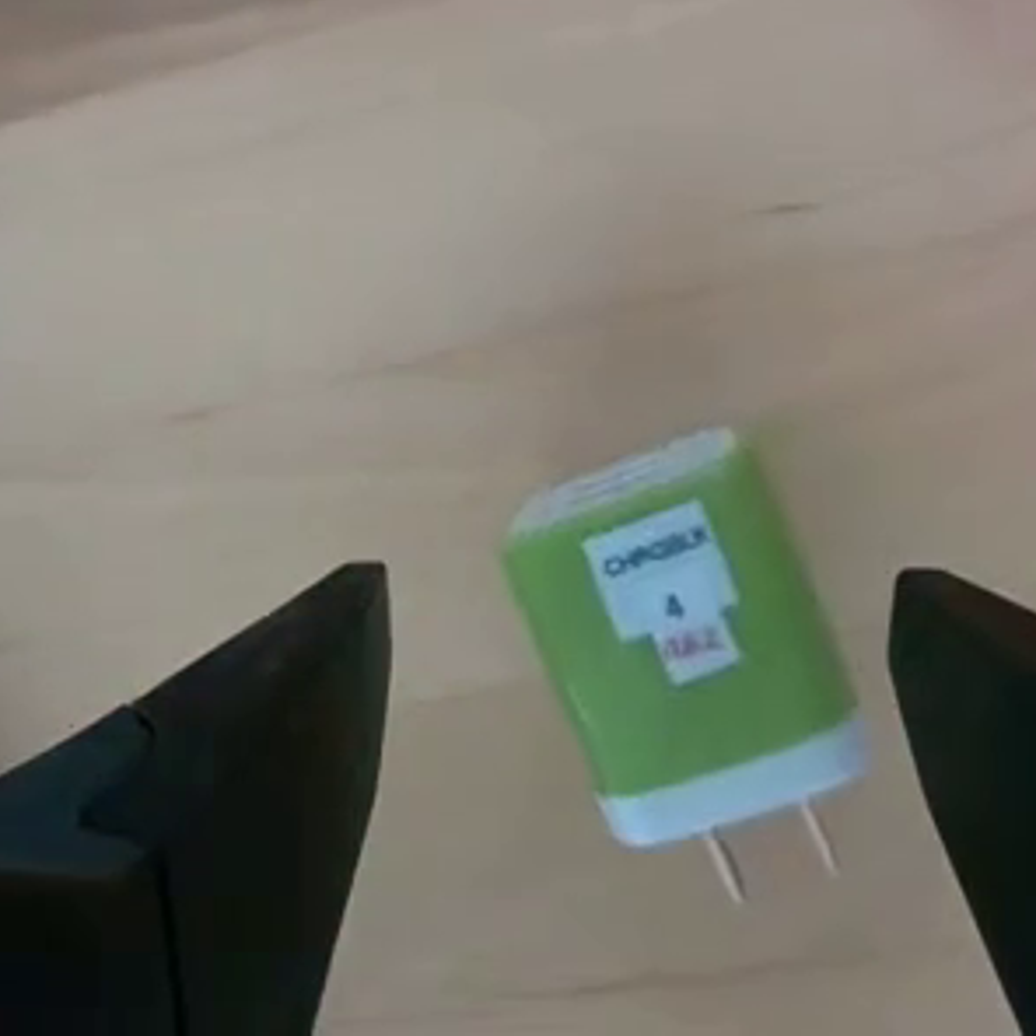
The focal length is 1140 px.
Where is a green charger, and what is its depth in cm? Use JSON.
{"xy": [659, 582], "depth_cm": 12.1}
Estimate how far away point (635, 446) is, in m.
0.153
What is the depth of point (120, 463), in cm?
16.3
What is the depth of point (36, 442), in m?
0.164
